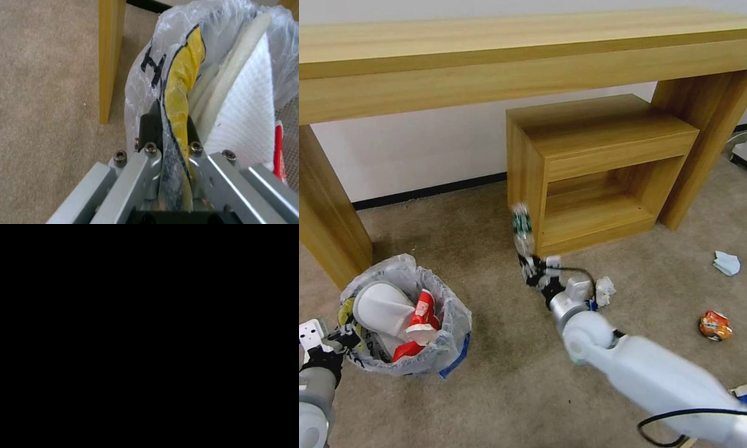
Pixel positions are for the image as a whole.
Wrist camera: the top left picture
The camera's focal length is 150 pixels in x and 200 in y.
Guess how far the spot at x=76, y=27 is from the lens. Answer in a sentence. The spot at x=76, y=27 lies at roughly 0.686 metres from the camera.
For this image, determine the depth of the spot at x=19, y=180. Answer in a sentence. In this image, the depth of the spot at x=19, y=180 is roughly 0.353 metres.
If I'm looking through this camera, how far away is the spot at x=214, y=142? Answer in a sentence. The camera sees the spot at x=214, y=142 at a depth of 0.145 metres.
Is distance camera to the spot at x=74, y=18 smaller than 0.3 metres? No
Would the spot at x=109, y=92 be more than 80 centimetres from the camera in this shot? No
